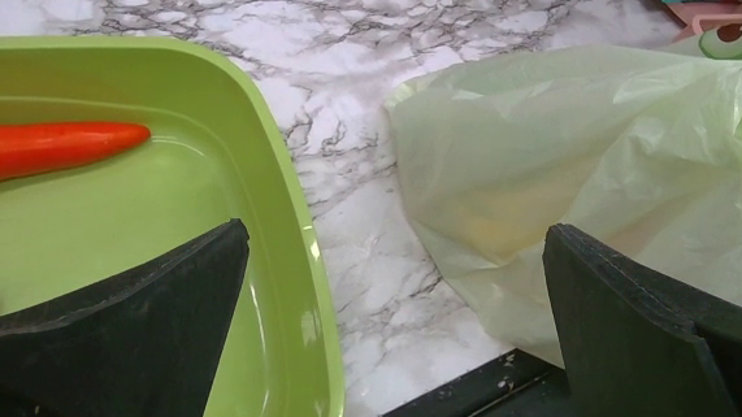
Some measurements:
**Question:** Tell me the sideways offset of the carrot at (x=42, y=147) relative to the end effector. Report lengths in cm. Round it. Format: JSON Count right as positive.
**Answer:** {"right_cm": -22}

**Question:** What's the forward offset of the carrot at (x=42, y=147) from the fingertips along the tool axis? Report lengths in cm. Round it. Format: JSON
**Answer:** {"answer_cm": 13}

